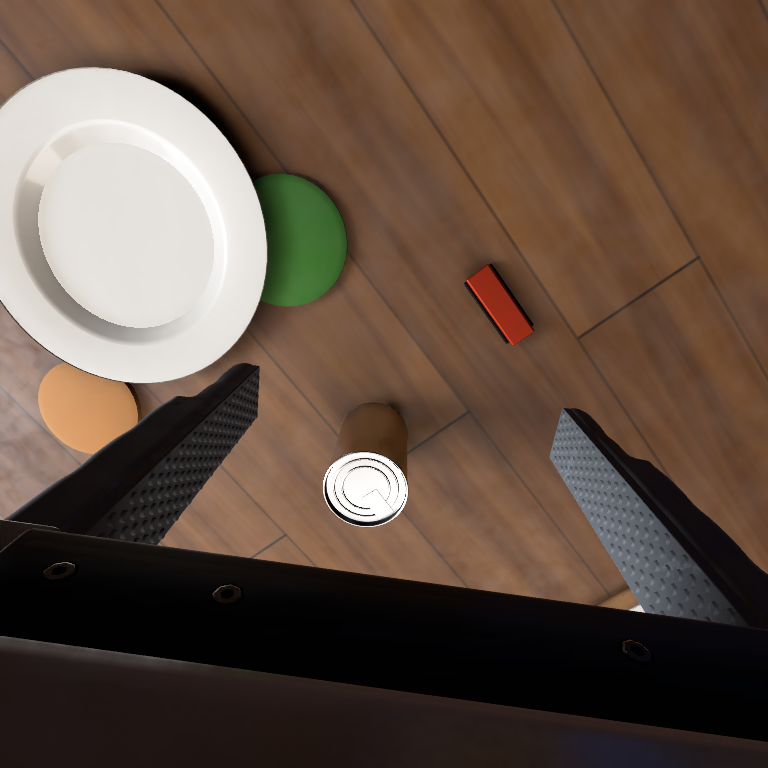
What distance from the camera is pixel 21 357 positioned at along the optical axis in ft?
1.546

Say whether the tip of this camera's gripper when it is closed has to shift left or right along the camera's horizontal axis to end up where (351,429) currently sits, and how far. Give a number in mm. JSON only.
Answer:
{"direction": "left", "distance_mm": 38}

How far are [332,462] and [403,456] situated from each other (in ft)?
0.199

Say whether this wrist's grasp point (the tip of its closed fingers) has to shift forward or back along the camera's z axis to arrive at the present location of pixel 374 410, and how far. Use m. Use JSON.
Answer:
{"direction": "forward", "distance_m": 0.243}

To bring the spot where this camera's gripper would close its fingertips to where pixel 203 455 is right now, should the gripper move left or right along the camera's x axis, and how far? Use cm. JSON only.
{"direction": "left", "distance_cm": 6.7}

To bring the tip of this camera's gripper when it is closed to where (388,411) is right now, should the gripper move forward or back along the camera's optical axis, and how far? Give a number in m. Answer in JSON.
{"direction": "forward", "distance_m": 0.250}

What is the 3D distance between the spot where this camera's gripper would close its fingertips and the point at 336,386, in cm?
26.6

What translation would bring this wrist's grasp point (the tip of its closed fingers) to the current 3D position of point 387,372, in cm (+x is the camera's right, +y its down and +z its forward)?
(-0.7, -2.3, 25.3)

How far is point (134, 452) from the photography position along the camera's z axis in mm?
121

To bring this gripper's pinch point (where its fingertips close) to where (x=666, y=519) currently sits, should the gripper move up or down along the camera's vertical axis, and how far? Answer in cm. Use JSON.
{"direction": "down", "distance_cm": 2.3}

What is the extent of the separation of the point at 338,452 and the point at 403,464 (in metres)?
0.053

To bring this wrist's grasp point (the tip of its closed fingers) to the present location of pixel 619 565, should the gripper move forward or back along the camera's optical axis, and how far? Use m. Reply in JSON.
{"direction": "back", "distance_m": 0.067}

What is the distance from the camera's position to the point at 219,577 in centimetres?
7.1

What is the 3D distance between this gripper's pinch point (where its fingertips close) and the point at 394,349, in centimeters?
25.0

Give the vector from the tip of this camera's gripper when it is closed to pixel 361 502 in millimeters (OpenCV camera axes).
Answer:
(-28, 83, 177)

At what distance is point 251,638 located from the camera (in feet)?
0.203

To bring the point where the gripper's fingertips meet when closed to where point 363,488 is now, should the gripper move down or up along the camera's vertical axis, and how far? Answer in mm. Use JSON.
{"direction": "down", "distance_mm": 71}

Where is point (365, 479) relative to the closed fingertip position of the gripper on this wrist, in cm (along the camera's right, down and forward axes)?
(-2.5, 6.3, 17.0)

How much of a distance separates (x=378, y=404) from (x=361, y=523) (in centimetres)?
12.2

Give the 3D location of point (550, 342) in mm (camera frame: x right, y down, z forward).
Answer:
(154, -38, 445)
